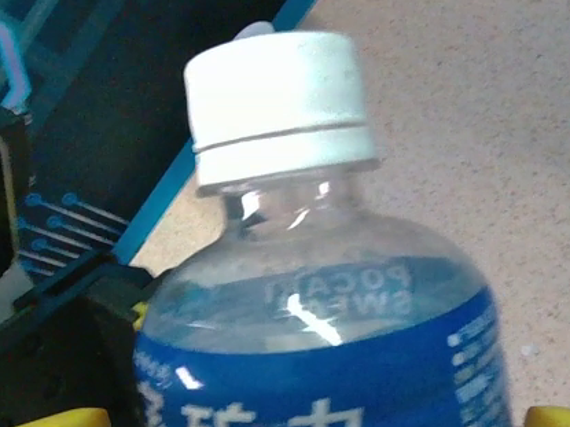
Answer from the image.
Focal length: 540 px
farther of the surface at (500, 154) and the surface at (330, 206): surface at (500, 154)
the surface at (305, 330)/the surface at (390, 122) closer to camera: surface at (305, 330)
the surface at (562, 419) camera range (mm): 79
depth at the surface at (67, 294) (mm): 155
measured distance the surface at (330, 206) to the surface at (405, 98) (mm): 485
